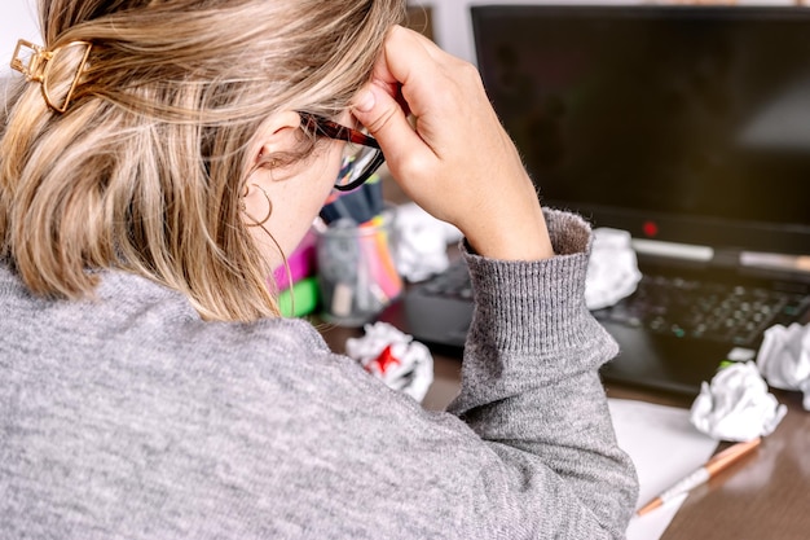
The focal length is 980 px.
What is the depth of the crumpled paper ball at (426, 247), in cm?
135.1
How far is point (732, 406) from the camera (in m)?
0.929
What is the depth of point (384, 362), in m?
1.074
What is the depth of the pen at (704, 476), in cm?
87.0
